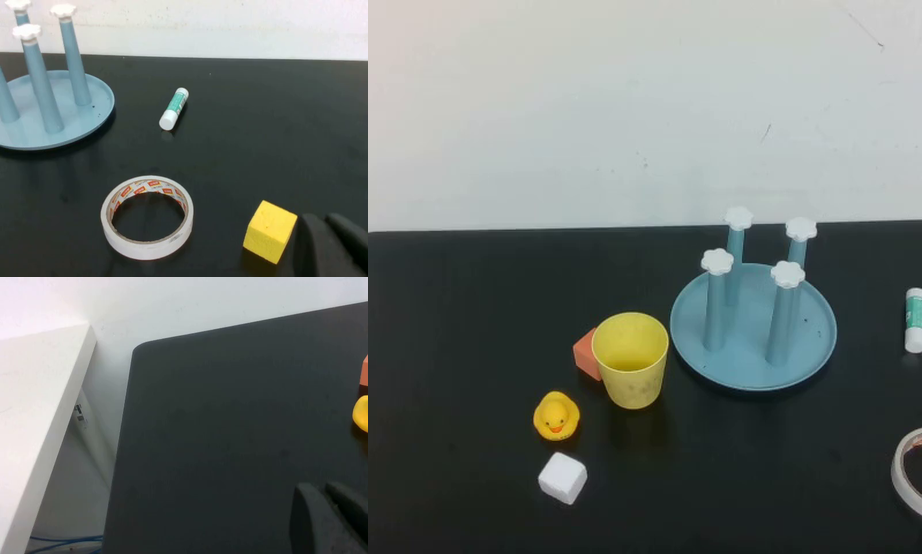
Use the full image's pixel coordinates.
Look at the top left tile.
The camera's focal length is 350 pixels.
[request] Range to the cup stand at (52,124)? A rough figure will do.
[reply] Roughly 46 cm
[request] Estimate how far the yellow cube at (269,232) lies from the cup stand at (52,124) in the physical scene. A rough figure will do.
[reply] Roughly 31 cm
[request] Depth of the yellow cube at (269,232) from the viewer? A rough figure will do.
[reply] Roughly 31 cm
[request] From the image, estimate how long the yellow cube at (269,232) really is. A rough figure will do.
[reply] Roughly 5 cm
